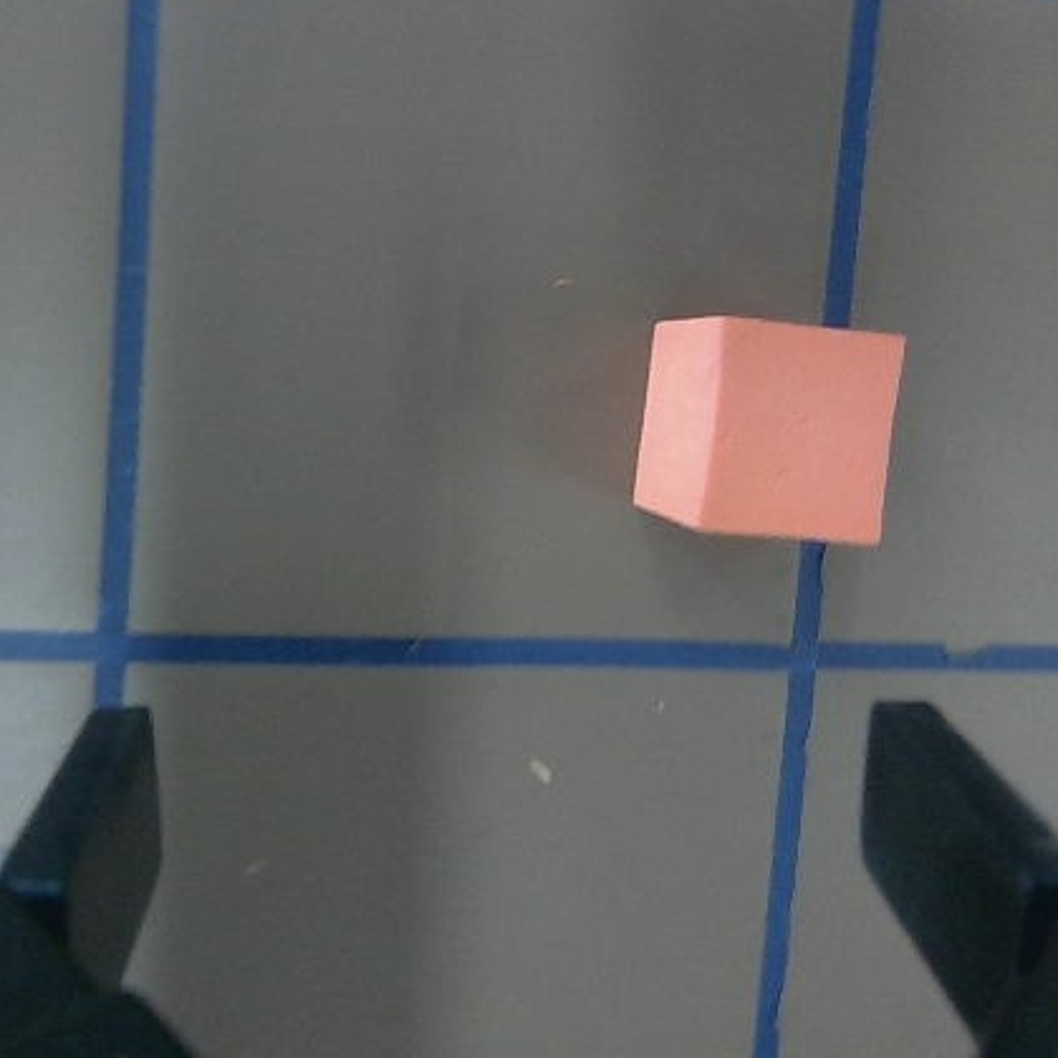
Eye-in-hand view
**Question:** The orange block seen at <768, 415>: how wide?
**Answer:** Around 7.7 centimeters across.

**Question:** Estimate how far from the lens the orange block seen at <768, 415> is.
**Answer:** It's roughly 34.6 centimeters from the lens.

